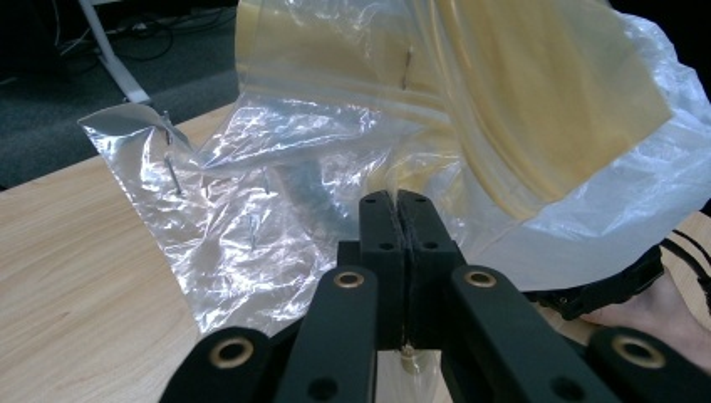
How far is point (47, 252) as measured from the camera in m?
0.34

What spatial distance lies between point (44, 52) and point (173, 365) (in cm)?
145.2

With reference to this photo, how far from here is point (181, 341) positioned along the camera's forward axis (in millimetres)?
307

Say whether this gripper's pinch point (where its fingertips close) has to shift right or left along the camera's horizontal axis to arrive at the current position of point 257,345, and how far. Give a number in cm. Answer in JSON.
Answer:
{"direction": "left", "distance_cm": 2.5}

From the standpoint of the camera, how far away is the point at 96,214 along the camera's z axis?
1.239 feet

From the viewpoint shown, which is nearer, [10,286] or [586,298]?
[586,298]

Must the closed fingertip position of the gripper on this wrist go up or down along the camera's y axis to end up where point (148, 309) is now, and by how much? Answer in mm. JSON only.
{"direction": "down", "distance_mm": 88}

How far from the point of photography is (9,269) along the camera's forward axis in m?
0.33

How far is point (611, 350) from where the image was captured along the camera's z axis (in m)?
0.06

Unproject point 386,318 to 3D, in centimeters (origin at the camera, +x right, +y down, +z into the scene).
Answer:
(0.7, 2.6, 8.1)

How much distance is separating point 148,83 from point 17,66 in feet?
1.33

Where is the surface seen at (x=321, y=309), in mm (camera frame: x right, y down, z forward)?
(-6, 19, 64)

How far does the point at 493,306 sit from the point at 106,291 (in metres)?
0.37

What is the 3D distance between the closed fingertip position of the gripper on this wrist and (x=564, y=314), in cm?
25.5

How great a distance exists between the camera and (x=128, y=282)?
335 mm

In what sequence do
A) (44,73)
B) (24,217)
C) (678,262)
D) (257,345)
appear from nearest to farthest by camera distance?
(257,345)
(24,217)
(678,262)
(44,73)

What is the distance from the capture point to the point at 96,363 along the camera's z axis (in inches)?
11.44

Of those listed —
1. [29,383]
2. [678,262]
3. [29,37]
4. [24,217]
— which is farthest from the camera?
[29,37]

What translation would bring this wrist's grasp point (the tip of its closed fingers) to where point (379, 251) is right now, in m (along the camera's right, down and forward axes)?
(-0.004, 0.003, -0.034)

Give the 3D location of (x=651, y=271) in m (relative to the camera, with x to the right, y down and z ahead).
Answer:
(0.226, 0.053, 0.276)

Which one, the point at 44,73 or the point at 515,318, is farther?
the point at 44,73

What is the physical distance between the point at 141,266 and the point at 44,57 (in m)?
1.37

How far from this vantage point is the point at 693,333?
284mm

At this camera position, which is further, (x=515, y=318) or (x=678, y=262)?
(x=678, y=262)

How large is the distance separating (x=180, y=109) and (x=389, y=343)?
159.0 cm

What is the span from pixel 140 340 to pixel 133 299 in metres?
0.04

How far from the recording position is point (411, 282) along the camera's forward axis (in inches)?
3.18
